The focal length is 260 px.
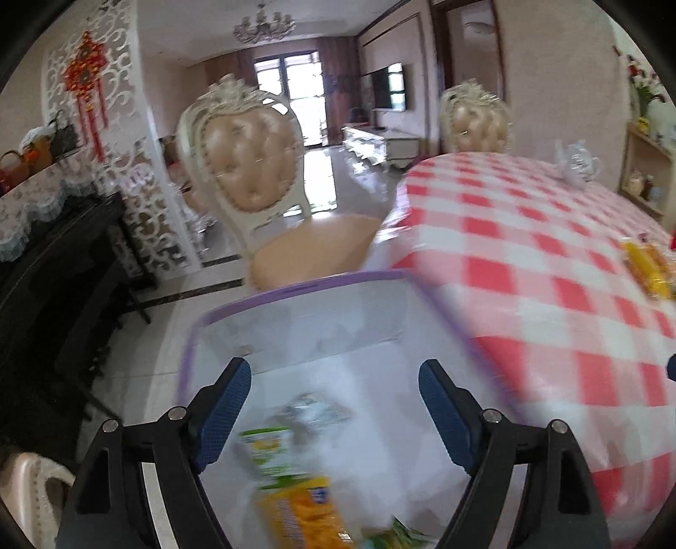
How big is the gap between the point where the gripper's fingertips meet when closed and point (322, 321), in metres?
0.163

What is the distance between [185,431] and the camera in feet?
0.203

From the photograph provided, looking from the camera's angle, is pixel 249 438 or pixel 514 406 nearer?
pixel 514 406

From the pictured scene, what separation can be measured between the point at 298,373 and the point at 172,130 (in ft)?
14.290

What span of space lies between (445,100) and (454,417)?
1.544 meters

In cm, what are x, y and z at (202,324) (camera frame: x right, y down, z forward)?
(-13.7, 3.6, 24.6)

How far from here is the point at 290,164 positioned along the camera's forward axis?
0.921 meters

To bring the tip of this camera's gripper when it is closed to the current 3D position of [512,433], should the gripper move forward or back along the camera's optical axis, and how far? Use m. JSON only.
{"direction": "back", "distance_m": 0.074}

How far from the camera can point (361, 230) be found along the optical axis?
874 mm

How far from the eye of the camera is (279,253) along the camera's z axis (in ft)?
2.691

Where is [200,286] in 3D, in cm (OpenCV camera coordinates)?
(-87.3, -2.2, 154.9)

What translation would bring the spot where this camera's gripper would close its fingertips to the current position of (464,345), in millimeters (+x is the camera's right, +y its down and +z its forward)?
(109, 11, 64)

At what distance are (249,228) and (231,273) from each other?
88.4 cm

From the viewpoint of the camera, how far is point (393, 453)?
0.213 m

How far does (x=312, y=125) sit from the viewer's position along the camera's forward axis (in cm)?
436.0

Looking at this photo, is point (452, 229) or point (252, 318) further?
point (452, 229)

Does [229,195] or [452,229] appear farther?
[229,195]

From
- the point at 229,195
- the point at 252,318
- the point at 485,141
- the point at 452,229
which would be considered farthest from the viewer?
the point at 485,141

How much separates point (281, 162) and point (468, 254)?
840mm

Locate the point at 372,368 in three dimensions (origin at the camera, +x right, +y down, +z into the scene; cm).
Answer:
(4.6, 9.4, 30.2)

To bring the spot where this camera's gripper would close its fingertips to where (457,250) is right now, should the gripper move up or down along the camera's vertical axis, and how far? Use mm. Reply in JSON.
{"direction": "up", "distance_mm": 80}

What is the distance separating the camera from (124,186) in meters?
1.210

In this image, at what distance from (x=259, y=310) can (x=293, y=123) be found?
3.082ft

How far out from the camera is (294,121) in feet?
2.925

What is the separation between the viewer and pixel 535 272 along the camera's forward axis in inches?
9.02

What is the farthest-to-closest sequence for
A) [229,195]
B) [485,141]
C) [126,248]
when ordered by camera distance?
[126,248] > [485,141] > [229,195]

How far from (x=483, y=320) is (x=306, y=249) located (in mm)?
680
